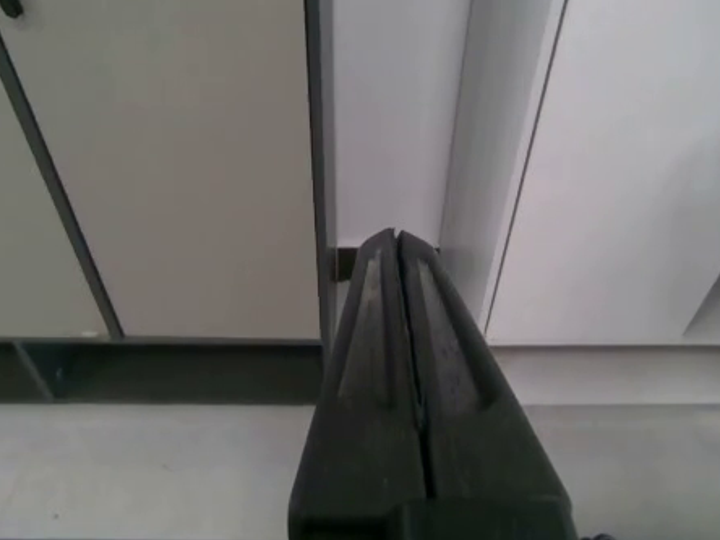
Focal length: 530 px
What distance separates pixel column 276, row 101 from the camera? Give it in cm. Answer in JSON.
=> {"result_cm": 41.5}
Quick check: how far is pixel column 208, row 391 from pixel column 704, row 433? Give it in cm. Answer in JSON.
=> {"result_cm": 62.0}
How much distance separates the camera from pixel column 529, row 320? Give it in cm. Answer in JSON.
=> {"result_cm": 57.7}
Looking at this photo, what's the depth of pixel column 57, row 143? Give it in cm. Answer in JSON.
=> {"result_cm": 43.8}
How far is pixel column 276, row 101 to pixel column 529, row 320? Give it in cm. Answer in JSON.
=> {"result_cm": 35.1}
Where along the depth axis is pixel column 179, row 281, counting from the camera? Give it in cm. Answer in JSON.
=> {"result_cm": 53.0}
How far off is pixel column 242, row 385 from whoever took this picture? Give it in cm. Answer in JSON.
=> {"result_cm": 67.1}
